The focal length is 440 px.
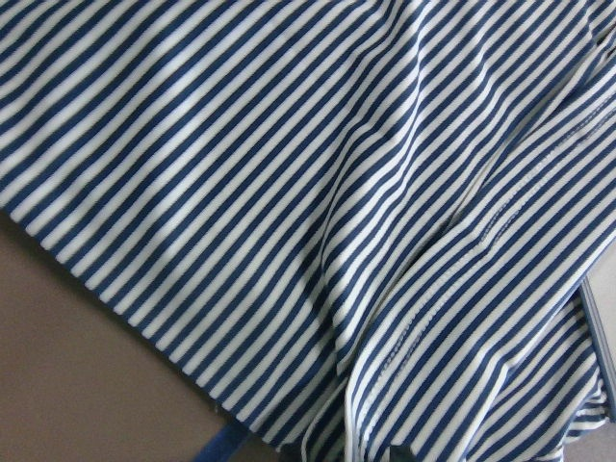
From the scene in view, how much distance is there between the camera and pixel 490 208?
0.626 ft

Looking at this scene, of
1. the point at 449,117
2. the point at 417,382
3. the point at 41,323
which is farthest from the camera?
the point at 449,117

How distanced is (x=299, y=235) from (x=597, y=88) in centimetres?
15.7

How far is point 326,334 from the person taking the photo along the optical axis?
16.7 cm

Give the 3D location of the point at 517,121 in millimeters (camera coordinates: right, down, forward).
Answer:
(94, -49, 200)

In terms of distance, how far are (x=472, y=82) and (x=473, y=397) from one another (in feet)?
0.428

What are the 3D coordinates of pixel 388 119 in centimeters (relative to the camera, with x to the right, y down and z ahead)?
(3.1, -4.3, 17.6)

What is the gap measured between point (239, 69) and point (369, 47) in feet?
0.180

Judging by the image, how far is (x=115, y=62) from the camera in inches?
6.12

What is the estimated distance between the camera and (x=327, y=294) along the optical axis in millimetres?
166

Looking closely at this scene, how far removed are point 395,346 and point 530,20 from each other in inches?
6.32

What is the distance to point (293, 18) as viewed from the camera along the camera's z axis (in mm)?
174

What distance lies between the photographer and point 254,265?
0.532ft

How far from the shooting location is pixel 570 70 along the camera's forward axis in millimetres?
207

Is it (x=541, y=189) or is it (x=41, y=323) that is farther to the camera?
(x=541, y=189)

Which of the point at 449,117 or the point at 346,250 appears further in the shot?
the point at 449,117

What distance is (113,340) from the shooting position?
151 mm

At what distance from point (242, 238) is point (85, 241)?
0.172ft

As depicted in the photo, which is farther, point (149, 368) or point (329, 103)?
point (329, 103)

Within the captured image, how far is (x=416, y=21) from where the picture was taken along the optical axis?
0.182 meters

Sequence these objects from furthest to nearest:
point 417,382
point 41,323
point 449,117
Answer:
point 449,117, point 417,382, point 41,323

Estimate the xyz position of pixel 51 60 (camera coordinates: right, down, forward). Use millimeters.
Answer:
(-87, -57, 150)

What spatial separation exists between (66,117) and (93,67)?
0.066 feet
